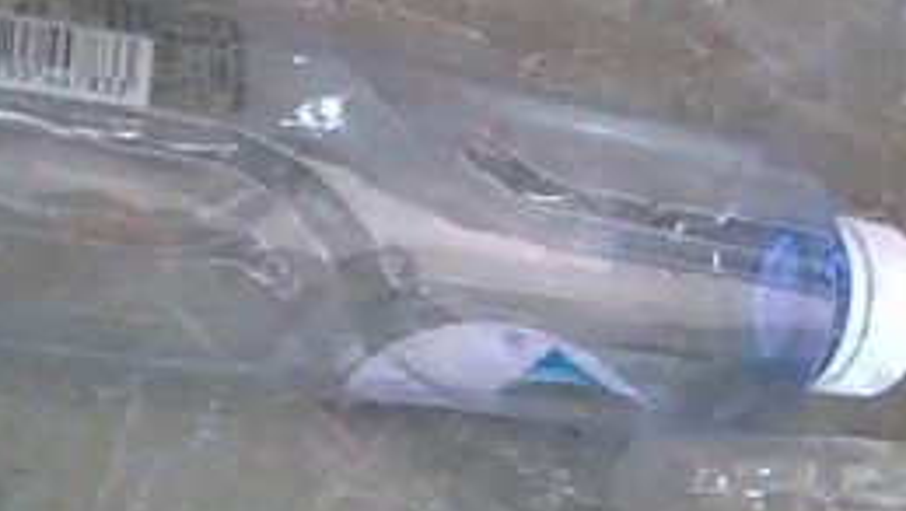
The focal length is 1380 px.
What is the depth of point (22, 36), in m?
0.180
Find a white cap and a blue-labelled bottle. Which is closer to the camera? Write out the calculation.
White cap: pixel (886, 337), depth: about 23.9 cm
Blue-labelled bottle: pixel (78, 173), depth: about 18.3 cm
Compare the depths: 18.3 < 23.9
Answer: blue-labelled bottle
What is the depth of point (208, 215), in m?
0.190
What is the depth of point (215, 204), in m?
0.189
